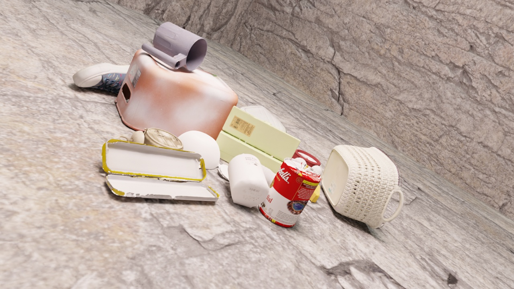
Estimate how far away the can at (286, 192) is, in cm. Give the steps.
Endpoints: (304, 160), (269, 220)
True span: about 14.4 cm
Span in the image = sqrt((304 - 269)^2 + (220 - 160)^2) = 69 px
Focal length: about 370 px
Distance = focal length * true span / span in the image = 370 * 14.4 / 69 = 77.2 cm
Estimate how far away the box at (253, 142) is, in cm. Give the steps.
Endpoints: (225, 122), (291, 157)
True span: about 18.3 cm
Span in the image = sqrt((291 - 225)^2 + (157 - 122)^2) = 75 px
Distance = focal length * true span / span in the image = 370 * 18.3 / 75 = 90.3 cm
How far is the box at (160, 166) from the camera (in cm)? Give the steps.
Endpoints: (106, 183), (218, 194)
True span: about 20.4 cm
Span in the image = sqrt((218 - 106)^2 + (194 - 183)^2) = 113 px
Distance = focal length * true span / span in the image = 370 * 20.4 / 113 = 66.8 cm
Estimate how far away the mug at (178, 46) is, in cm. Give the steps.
Endpoints: (154, 36), (202, 60)
True span: about 13.1 cm
Span in the image = sqrt((202 - 154)^2 + (60 - 36)^2) = 54 px
Distance = focal length * true span / span in the image = 370 * 13.1 / 54 = 89.8 cm
